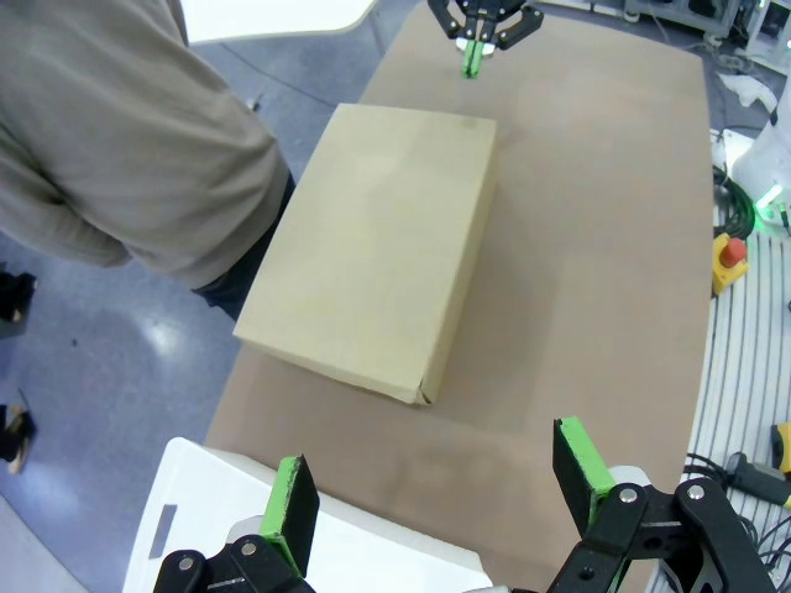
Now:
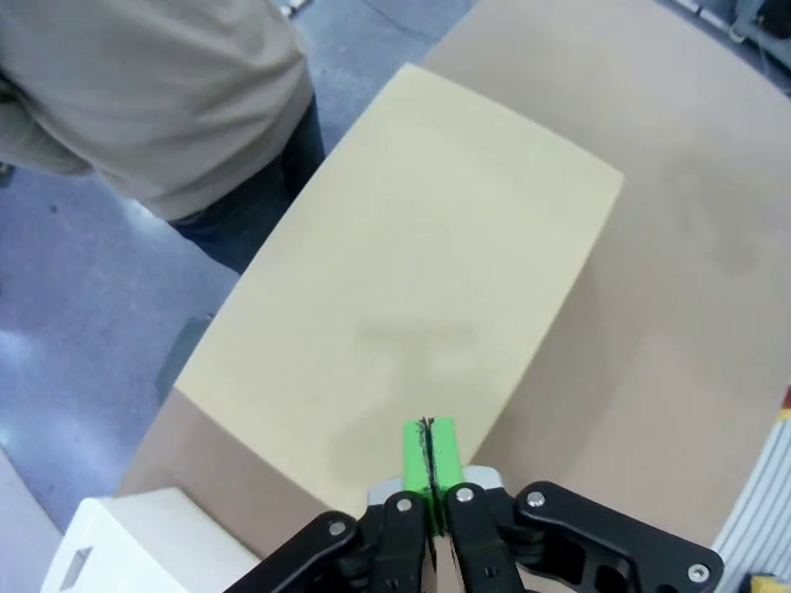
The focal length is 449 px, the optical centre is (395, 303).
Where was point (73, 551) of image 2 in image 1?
[161, 507]
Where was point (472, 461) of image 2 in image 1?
[467, 358]
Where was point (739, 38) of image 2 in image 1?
[634, 18]
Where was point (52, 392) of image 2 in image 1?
[108, 507]
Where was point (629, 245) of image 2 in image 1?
[535, 180]
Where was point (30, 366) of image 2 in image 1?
[81, 488]
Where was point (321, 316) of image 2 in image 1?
[325, 259]
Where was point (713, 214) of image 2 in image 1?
[596, 139]
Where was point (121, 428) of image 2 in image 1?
hidden
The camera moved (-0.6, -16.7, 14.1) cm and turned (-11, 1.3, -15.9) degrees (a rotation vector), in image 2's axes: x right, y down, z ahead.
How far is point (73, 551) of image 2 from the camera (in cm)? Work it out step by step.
Same point in image 1: (161, 507)
Lens distortion: too large to triangulate
Depth ≈ 29.6 cm
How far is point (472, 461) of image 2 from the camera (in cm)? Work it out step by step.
Same point in image 1: (467, 358)
Lens distortion: too large to triangulate
Depth ≈ 40.4 cm
